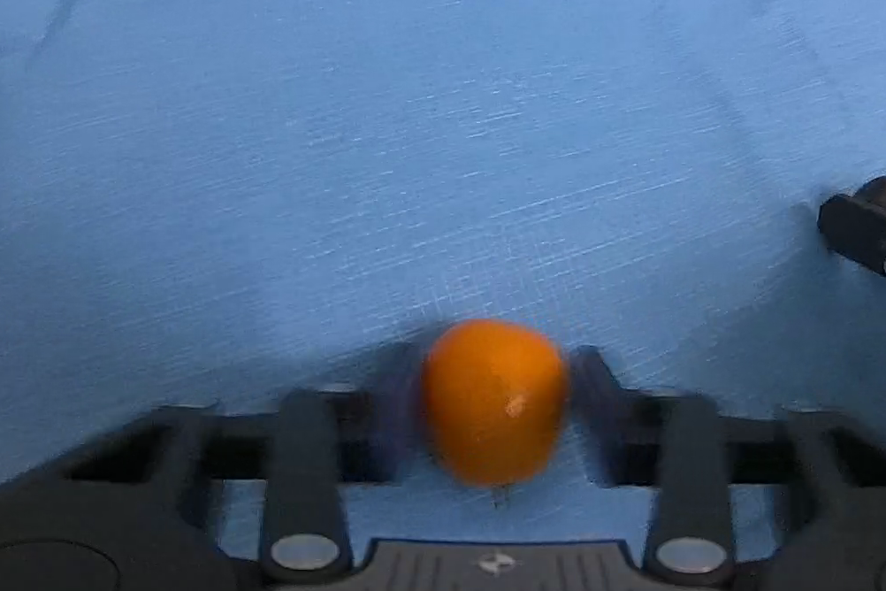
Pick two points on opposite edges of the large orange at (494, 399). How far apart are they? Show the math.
Real span ~ 3.7 cm
Edge pixels: (494, 320), (494, 487)
Apparent span = 487 - 320 = 167 px
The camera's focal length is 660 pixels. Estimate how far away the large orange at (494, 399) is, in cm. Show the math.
Distance = focal length * real span / apparent span = 660 * 3.7 / 167 = 14.6 cm
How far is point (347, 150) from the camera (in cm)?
18.6
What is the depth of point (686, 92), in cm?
22.0
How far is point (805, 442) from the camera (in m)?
0.084
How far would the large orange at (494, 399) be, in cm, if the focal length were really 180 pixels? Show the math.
Distance = focal length * real span / apparent span = 180 * 3.7 / 167 = 4.0 cm
